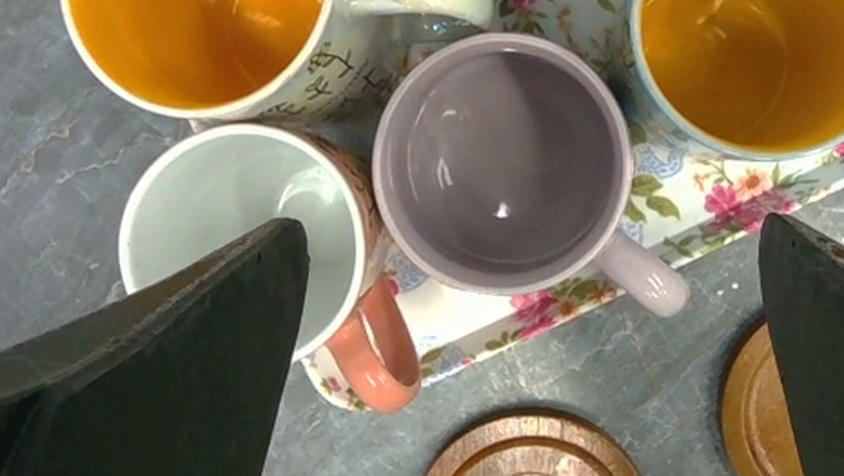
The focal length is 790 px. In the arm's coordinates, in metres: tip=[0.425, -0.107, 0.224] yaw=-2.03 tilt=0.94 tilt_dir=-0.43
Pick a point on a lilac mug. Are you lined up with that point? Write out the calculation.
Lilac mug: pixel (501, 155)
Going straight down, the gripper lands at: (552, 202)
Gap right in the picture ≈ -0.023 m
Gap up in the picture ≈ 0.021 m
Picture right, in the arm's axes = (cos(yaw), sin(yaw)) = (cos(-2.03), sin(-2.03)) = (-0.443, -0.896)
Picture up, in the arm's axes = (-sin(yaw), cos(yaw)) = (0.896, -0.443)
Move = gap right * picture right + gap up * picture up = -0.023 * (-0.443, -0.896) + 0.021 * (0.896, -0.443) = (0.029, 0.011) m
Goal = tip + move = (0.425, -0.107) + (0.029, 0.011) = (0.454, -0.096) m
Distance to move = sqrt(0.029^2 + 0.011^2) = 0.031 m
Lined up (within 0.02 m)? 0.031 >= 0.02, so no
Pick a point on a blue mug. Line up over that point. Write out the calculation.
Blue mug: pixel (774, 55)
Going straight down, the gripper lands at: (552, 202)
Gap right in the picture ≈ 0.100 m
Gap up in the picture ≈ 0.064 m
Picture right, in the arm's axes = (cos(yaw), sin(yaw)) = (cos(-2.03), sin(-2.03)) = (-0.443, -0.896)
Picture up, in the arm's axes = (-sin(yaw), cos(yaw)) = (0.896, -0.443)
Move = gap right * picture right + gap up * picture up = 0.100 * (-0.443, -0.896) + 0.064 * (0.896, -0.443) = (0.013, -0.118) m
Goal = tip + move = (0.425, -0.107) + (0.013, -0.118) = (0.438, -0.225) m
Distance to move = sqrt(0.013^2 + (-0.118)^2) = 0.119 m
Already lined up (within 0.02 m)? 0.119 >= 0.02, so no
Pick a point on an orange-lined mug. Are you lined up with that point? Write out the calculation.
Orange-lined mug: pixel (224, 6)
Going straight down, the gripper lands at: (552, 202)
Gap right in the picture ≈ -0.141 m
Gap up in the picture ≈ 0.086 m
Picture right, in the arm's axes = (cos(yaw), sin(yaw)) = (cos(-2.03), sin(-2.03)) = (-0.443, -0.896)
Picture up, in the arm's axes = (-sin(yaw), cos(yaw)) = (0.896, -0.443)
Move = gap right * picture right + gap up * picture up = -0.141 * (-0.443, -0.896) + 0.086 * (0.896, -0.443) = (0.140, 0.088) m
Goal = tip + move = (0.425, -0.107) + (0.140, 0.088) = (0.565, -0.019) m
Distance to move = sqrt(0.140^2 + 0.088^2) = 0.165 m
Lined up (within 0.02 m)? 0.165 >= 0.02, so no
